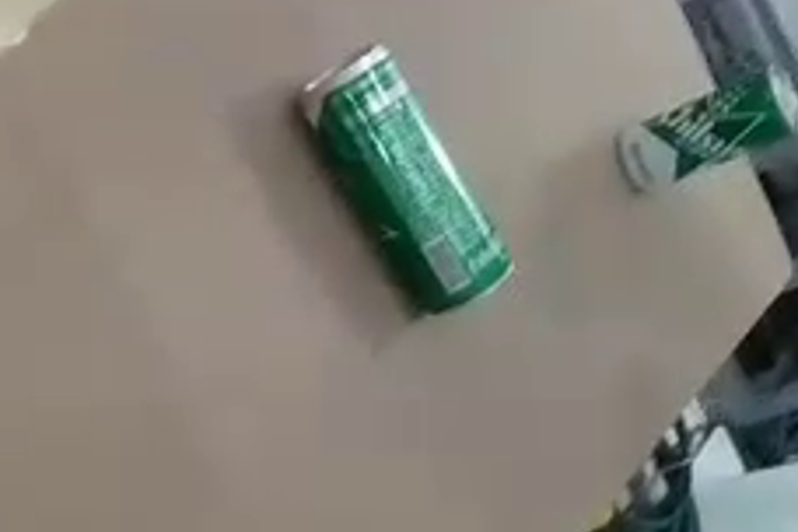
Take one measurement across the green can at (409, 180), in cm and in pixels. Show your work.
True span ≈ 5.7 cm
Edges: (355, 213), (448, 157)
Span in pixels = sqrt((448 - 355)^2 + (213 - 157)^2) = 109 px
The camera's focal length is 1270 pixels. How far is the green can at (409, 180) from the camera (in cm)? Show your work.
Distance = focal length * true span / span in pixels = 1270 * 5.7 / 109 = 66.4 cm
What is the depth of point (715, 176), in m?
1.137
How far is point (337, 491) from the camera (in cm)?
62.6
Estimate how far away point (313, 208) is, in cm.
67.8
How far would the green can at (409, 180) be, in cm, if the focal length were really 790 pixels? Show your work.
Distance = focal length * true span / span in pixels = 790 * 5.7 / 109 = 41.3 cm
